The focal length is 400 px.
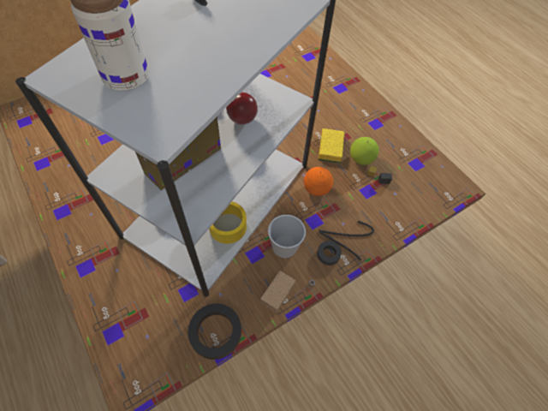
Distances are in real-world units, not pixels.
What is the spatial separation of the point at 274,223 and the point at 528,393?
1.345 m

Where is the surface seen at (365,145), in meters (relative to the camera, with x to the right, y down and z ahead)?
(0.246, -0.163, 1.070)

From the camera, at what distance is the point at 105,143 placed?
1131 millimetres

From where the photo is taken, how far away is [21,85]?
0.560m

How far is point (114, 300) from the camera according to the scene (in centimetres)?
89.8

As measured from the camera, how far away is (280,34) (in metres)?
0.636

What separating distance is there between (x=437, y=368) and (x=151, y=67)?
154.7 cm

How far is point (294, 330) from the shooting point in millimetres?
1632

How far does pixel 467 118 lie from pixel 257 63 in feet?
6.771

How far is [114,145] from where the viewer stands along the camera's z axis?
1.129m

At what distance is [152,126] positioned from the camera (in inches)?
20.71

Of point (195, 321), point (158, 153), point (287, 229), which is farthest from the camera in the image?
point (287, 229)

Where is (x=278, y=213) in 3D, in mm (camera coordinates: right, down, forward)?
(12, 21, 1031)

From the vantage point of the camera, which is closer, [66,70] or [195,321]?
[66,70]

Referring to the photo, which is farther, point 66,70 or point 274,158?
point 274,158

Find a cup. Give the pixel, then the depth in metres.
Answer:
(286, 235), 0.989 metres

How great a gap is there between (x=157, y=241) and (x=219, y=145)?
0.316m

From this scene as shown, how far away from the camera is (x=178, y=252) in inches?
37.59
